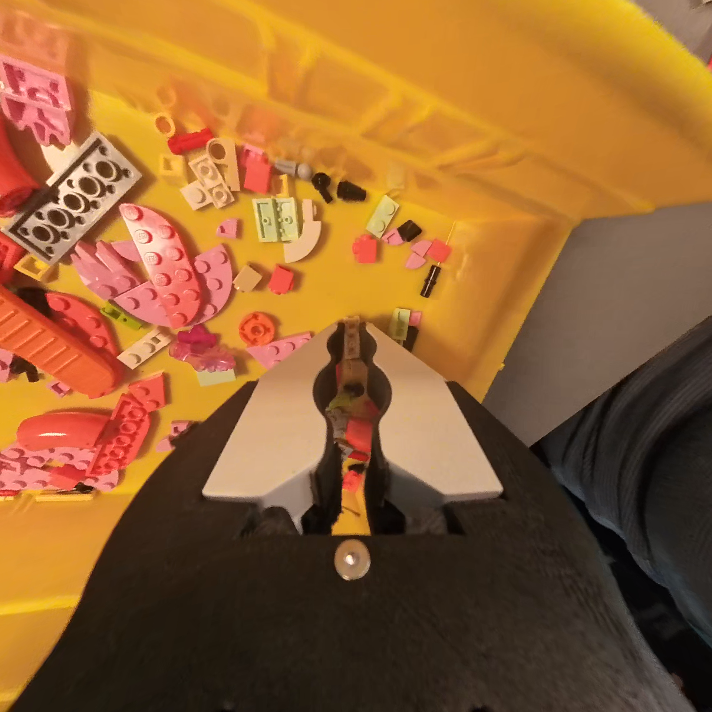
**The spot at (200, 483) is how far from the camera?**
6.6 cm

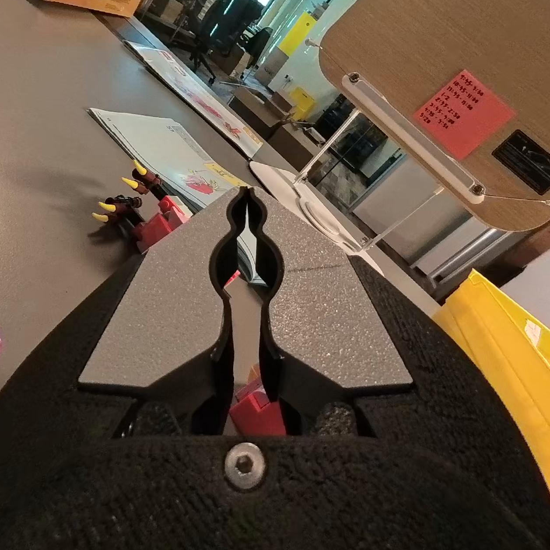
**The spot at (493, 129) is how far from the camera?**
40.4 cm

